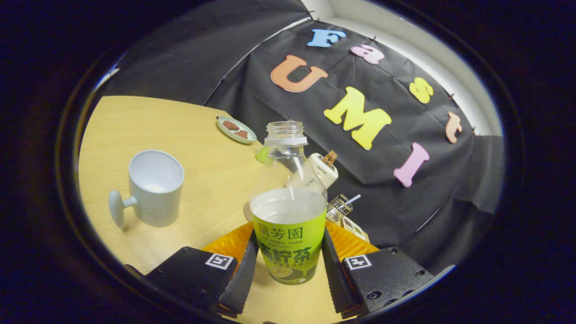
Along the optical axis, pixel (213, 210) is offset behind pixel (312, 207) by 136mm.
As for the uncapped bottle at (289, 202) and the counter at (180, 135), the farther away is the counter.
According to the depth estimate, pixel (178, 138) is 323mm from the camera.
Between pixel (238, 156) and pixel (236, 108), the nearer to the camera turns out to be pixel (238, 156).
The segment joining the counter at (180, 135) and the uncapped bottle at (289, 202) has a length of 444mm.
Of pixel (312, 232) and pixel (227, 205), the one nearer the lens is pixel (312, 232).
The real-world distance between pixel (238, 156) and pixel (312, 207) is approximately 426mm.
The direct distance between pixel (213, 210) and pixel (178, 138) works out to 278mm.
